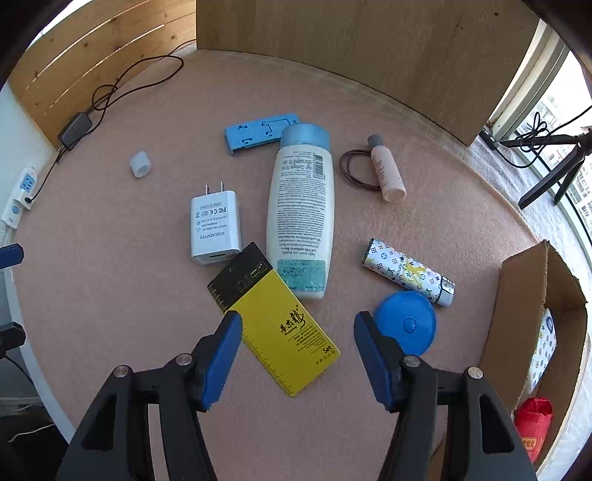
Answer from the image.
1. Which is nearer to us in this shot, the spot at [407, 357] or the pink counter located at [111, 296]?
the spot at [407, 357]
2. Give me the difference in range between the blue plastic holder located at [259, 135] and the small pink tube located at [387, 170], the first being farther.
~2.5 cm
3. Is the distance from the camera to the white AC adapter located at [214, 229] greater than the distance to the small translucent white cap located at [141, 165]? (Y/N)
N
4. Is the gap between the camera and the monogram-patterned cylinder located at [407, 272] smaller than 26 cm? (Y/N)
Y
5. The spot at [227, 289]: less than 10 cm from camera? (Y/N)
N
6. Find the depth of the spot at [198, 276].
~15.8 cm
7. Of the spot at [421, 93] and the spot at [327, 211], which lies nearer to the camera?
the spot at [327, 211]
